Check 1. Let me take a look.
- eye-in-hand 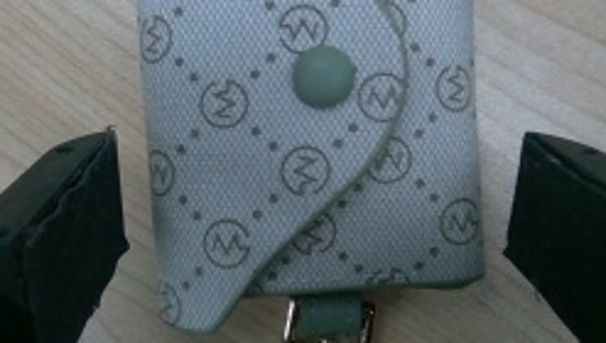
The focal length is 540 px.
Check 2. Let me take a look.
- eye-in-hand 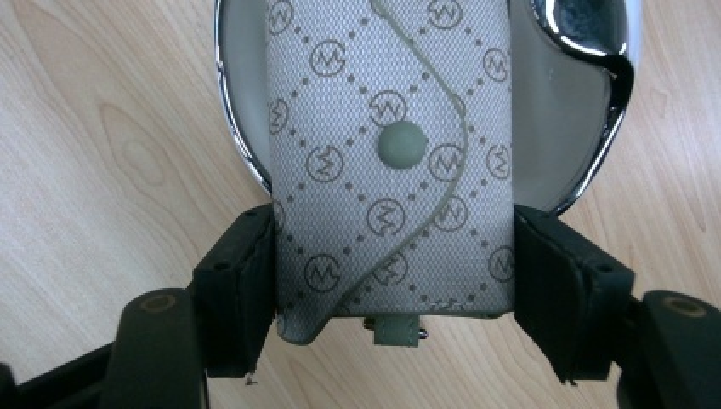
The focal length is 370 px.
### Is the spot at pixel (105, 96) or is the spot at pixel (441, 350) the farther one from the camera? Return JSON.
{"answer": "spot at pixel (441, 350)"}

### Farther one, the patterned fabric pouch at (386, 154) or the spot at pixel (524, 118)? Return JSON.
{"answer": "spot at pixel (524, 118)"}

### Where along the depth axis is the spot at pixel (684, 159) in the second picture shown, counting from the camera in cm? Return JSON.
{"answer_cm": 24.7}

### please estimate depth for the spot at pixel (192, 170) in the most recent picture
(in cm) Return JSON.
{"answer_cm": 18.7}

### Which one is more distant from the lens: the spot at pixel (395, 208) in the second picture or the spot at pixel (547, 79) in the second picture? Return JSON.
{"answer": "spot at pixel (547, 79) in the second picture"}

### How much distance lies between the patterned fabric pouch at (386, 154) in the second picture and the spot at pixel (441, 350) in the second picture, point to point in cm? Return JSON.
{"answer_cm": 18.8}

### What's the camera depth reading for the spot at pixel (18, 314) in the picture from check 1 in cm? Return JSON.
{"answer_cm": 6.3}

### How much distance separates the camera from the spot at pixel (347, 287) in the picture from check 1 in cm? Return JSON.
{"answer_cm": 10.1}

